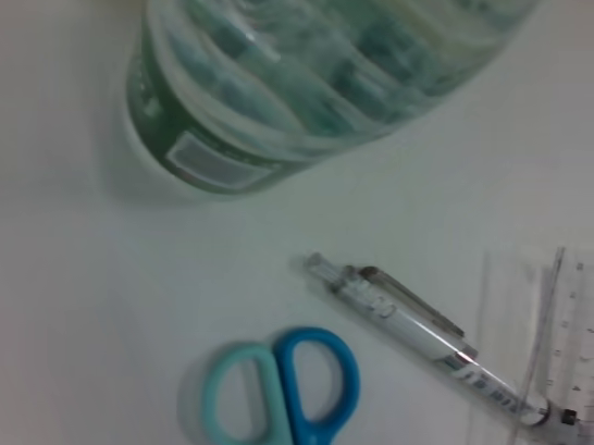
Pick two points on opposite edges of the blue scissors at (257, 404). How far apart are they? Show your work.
True size ≈ 5.1 cm
Edges: (202, 404), (356, 404)
Apparent size = 356 − 202 = 154 px
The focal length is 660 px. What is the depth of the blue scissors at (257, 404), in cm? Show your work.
Depth = focal length × true size / apparent size = 660 × 5.1 / 154 = 21.9 cm
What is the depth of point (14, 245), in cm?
20.0
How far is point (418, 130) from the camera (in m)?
0.237
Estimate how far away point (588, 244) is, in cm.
24.8
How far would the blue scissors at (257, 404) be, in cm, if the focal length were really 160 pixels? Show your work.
Depth = focal length × true size / apparent size = 160 × 5.1 / 154 = 5.3 cm
